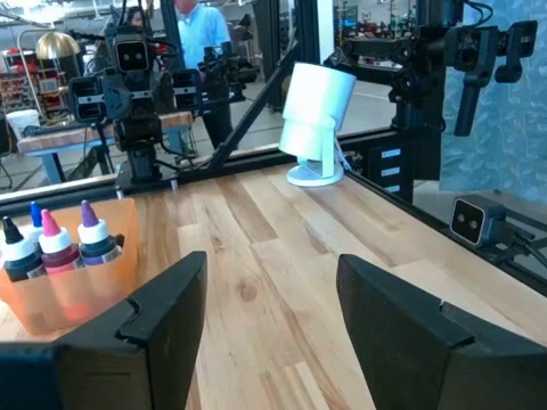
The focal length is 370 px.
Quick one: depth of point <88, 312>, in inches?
14.2 inches.

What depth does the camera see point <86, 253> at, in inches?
13.8 inches.

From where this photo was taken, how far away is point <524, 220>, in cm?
242.0 centimeters.

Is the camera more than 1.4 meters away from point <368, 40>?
No.

